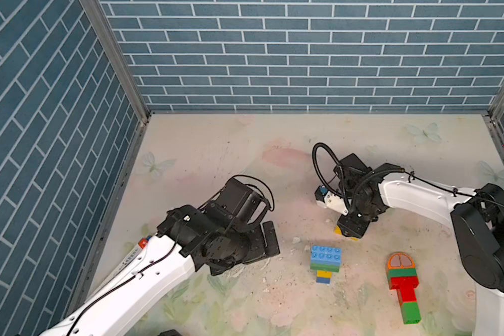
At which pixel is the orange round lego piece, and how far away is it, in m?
(397, 260), 0.886 m
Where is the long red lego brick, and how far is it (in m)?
(397, 282), 0.860 m
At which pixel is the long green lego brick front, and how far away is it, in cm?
(392, 273), 89.4 cm
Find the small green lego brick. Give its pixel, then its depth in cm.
(411, 311), 82.1 cm
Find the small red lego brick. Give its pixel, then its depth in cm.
(409, 293), 84.5 cm
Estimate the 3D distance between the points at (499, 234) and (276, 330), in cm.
52.1
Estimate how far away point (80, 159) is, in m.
0.93
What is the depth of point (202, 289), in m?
0.87
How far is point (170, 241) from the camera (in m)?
0.50
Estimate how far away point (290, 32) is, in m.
1.04
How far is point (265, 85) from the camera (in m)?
1.19
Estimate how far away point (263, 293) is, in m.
0.87
